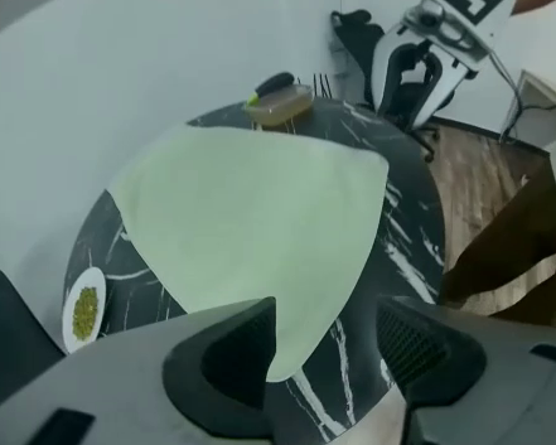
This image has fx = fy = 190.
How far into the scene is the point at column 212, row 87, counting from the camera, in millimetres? 737 millimetres.
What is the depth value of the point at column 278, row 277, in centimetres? 20.2 centimetres.
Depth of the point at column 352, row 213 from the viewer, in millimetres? 219 millimetres.
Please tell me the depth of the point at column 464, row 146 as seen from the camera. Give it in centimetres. 103.6 centimetres.
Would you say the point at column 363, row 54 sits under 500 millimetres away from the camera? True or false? False.
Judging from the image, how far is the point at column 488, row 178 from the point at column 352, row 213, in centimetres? 155.1 centimetres.
